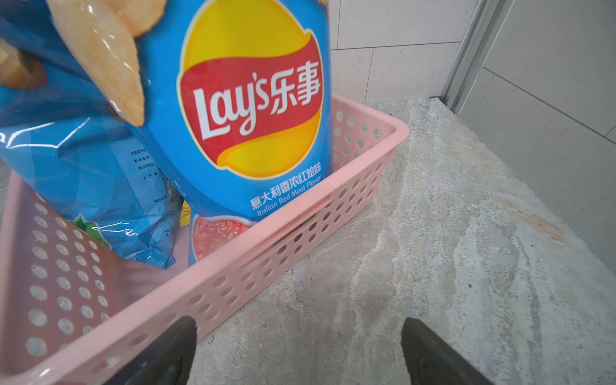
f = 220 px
- State the up/down offset of the blue bag seen at (253, 110) from the gripper's pointing line in the end effector's frame. Answer in a sentence.
- According to the wrist camera, the blue bag seen at (253, 110) sits relative to the claw's center line at 7.8 cm up.
- What forward distance along the approach axis separates the fingertips from the blue bag seen at (253, 110)? Answer in a sentence.
- Ignoring sideways offset, the blue bag seen at (253, 110) is ahead of the fingertips along the gripper's pointing direction by 5.7 cm.
- Say whether the arm needs to shift left or right to align with the blue bag seen at (253, 110). Answer in a sentence.
- Horizontally, the blue bag seen at (253, 110) is offset from the gripper to the left.
